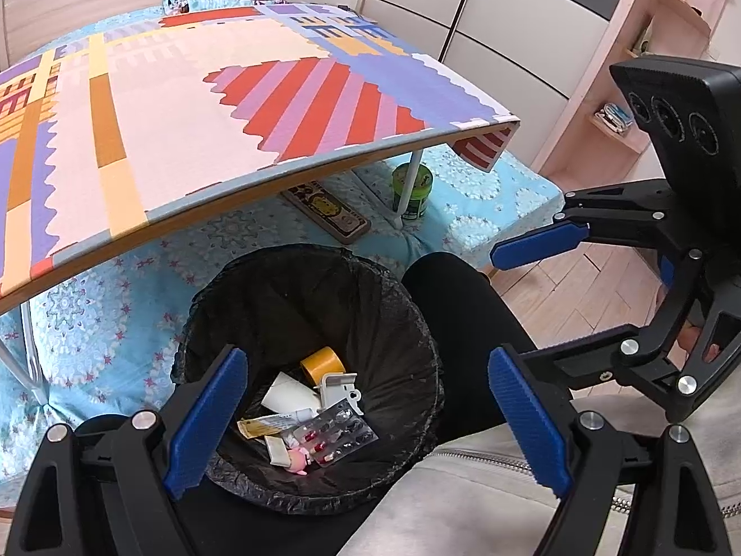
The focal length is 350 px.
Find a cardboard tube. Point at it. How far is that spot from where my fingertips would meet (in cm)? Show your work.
Where the fingertips would meet: pixel (368, 347), depth ≈ 13.1 cm
Cardboard tube: pixel (323, 361), depth ≈ 40.1 cm
Ahead = object depth - fingertip depth = 40.1 - 13.1 = 27.0 cm
Right of the fingertips ≈ -5.4 cm
Down from the fingertips ≈ 9.0 cm
Distance = √(ahead² + right² + down²) = √(27.0² + (-5.4)² + 9.0²) = 29.0 cm
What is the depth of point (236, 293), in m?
0.302
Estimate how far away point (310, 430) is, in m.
0.361
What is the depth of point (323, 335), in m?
0.405
